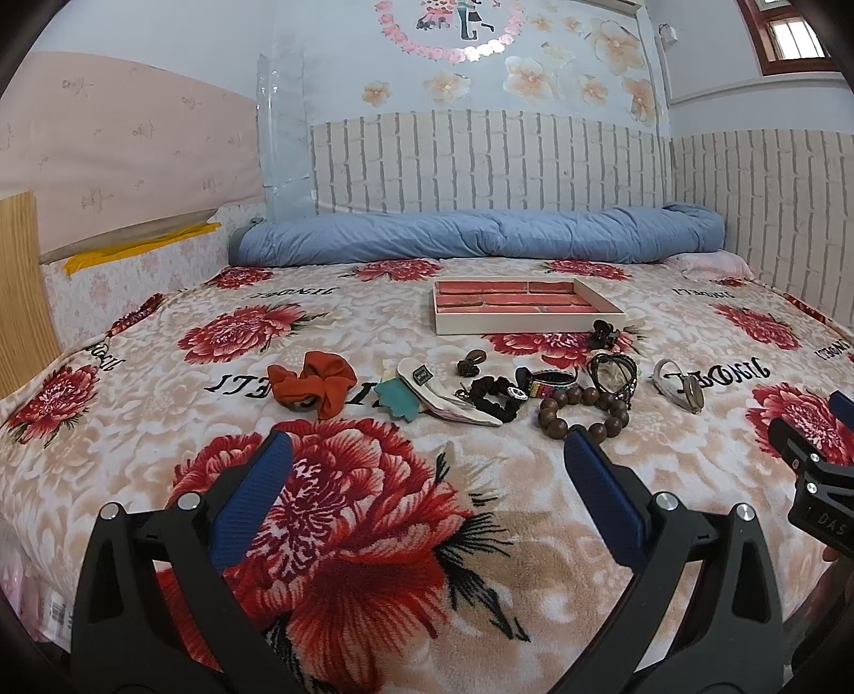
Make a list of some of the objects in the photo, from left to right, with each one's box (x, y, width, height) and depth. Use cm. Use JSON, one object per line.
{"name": "orange scrunchie", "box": [267, 351, 90, 69], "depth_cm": 34.9}
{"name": "black scrunchie", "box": [468, 376, 56, 47], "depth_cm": 36.0}
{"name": "colorful woven bracelet", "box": [516, 367, 62, 32], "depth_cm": 34.7}
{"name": "brown bead bracelet", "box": [538, 384, 91, 60], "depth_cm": 28.5}
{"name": "black hair claw clip", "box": [588, 320, 31, 30], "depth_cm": 45.0}
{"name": "silver wristwatch", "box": [651, 359, 54, 55], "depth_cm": 28.6}

